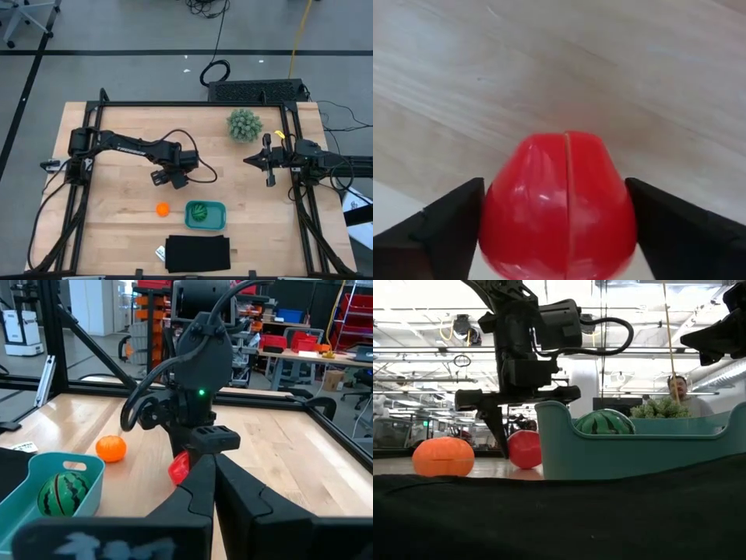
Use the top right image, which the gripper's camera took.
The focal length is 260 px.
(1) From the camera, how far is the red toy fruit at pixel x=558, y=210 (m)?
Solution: The distance from the camera to the red toy fruit at pixel x=558, y=210 is 0.080 m.
